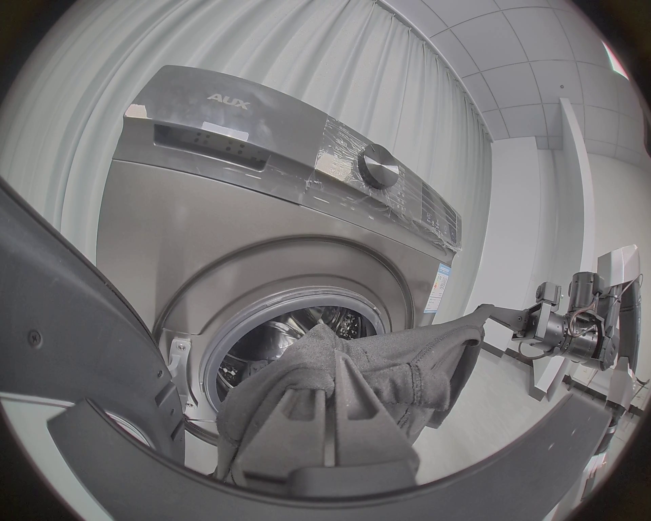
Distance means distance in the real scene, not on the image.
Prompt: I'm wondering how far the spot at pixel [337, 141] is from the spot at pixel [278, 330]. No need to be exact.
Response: 54 cm

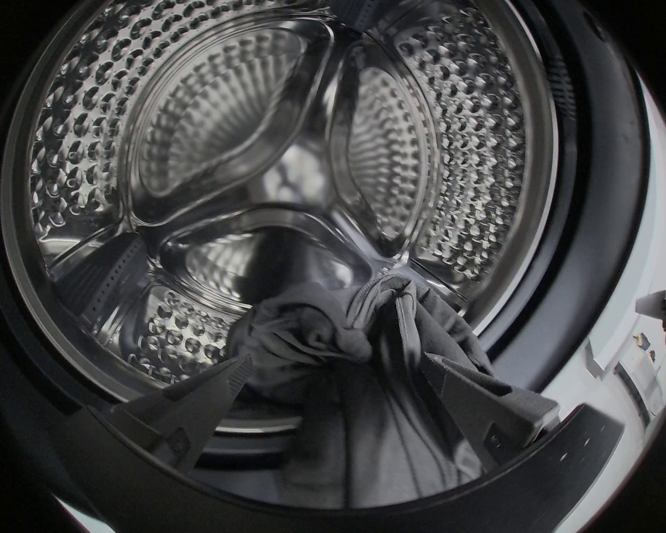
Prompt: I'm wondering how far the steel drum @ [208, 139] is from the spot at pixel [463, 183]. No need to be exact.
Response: 36 cm

